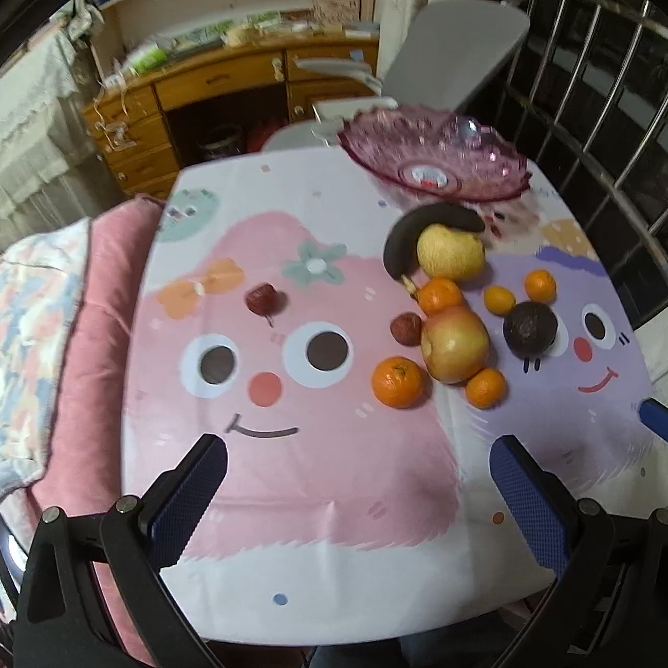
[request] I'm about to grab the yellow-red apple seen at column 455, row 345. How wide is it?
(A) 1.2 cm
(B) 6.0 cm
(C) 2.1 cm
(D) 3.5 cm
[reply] (B)
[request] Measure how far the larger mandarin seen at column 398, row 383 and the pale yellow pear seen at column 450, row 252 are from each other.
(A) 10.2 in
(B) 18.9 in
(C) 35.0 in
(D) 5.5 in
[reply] (D)
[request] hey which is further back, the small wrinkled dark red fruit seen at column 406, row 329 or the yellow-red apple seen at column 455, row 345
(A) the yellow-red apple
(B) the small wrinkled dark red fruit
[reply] (B)
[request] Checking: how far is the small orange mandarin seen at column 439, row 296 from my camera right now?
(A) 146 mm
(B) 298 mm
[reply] (B)
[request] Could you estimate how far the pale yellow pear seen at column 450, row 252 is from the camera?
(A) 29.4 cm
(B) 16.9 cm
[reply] (A)
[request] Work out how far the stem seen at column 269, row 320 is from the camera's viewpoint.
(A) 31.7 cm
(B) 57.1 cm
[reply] (A)
